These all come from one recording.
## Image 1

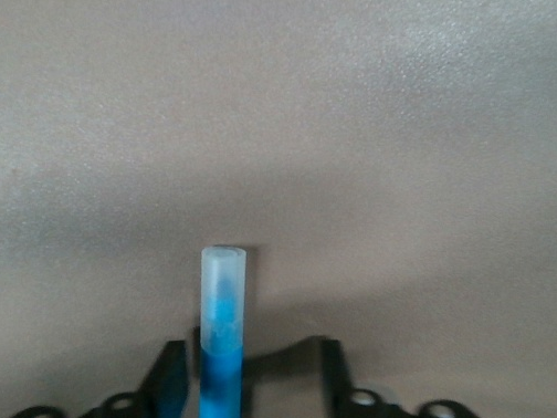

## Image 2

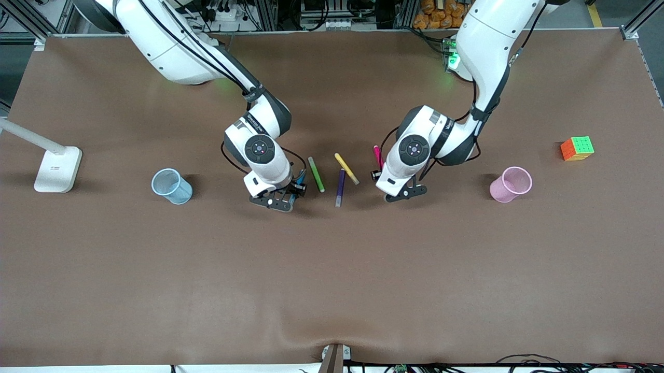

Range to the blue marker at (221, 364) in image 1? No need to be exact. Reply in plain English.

Roughly 15 centimetres from the viewpoint.

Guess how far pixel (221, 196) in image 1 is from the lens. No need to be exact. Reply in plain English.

It's about 15 centimetres away.

